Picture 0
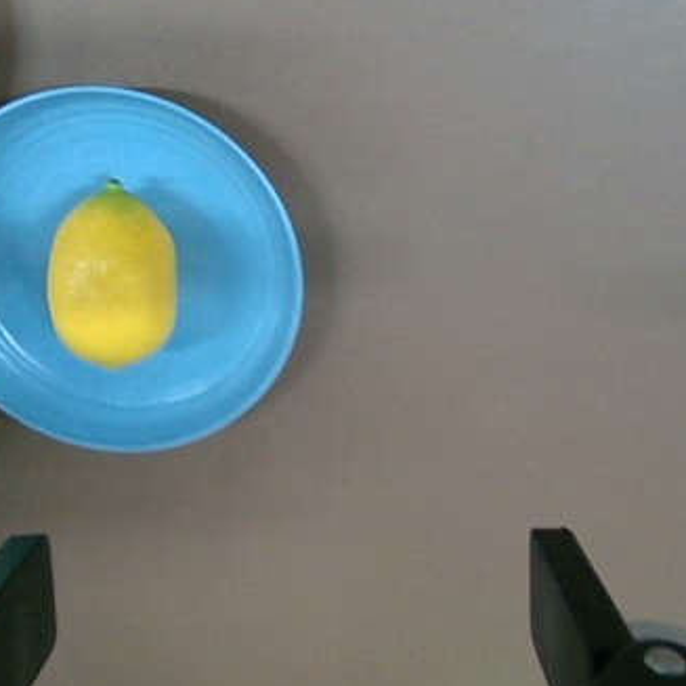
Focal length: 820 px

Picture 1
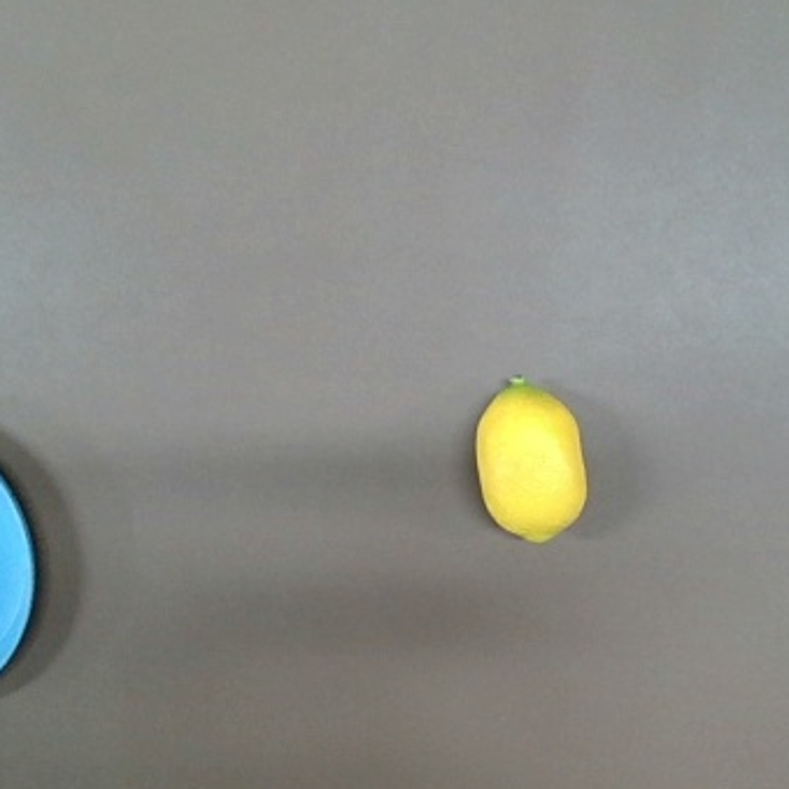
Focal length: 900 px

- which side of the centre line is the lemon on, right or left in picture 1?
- Right
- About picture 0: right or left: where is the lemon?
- Left
